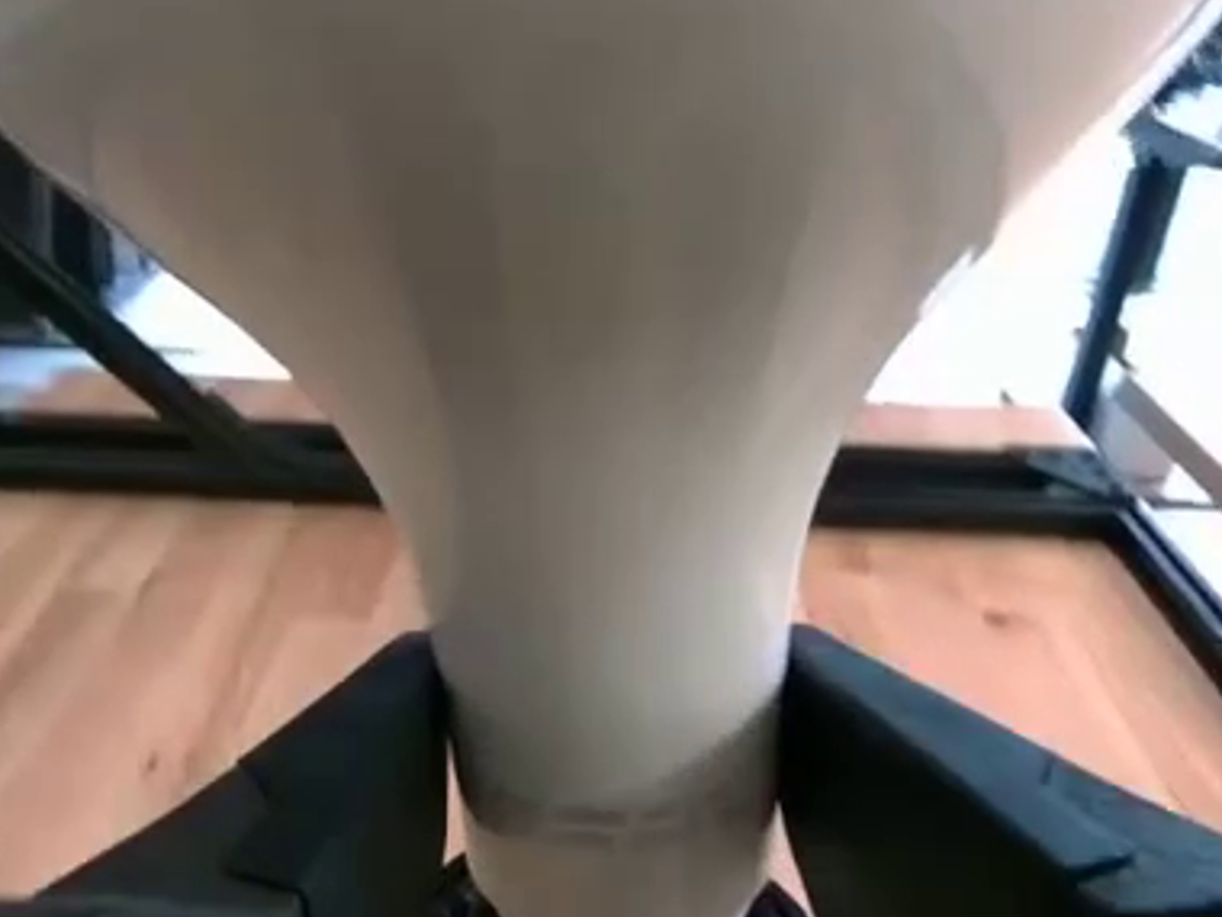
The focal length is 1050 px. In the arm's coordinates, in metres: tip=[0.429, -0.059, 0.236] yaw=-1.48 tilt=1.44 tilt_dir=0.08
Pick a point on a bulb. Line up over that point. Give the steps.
Bulb: at (564, 233)
Going straight down, the gripper lands: below the image
Offset right in the image ≈ -0.009 m
Offset up in the image ≈ -0.026 m, ignoring height (the point only appears above the landing spot because of the viewpoint)
Image right, in the arm's axes = (cos(yaw), sin(yaw)) = (cos(-1.48), sin(-1.48)) = (0.091, -0.996)
Image up, in the arm's axes = (-sin(yaw), cos(yaw)) = (0.996, 0.091)
Move = offset right · image right + offset up · image up = -0.009 · (0.091, -0.996) + (-0.026) · (0.996, 0.091) = (-0.027, 0.007) m
Target = tip + move = (0.429, -0.059) + (-0.027, 0.007) = (0.402, -0.052) m
Length of the move = √((-0.027)² + 0.007²) = 0.028 m
Lined up before moving (within 0.02 m)? 0.028 ≥ 0.02, so no
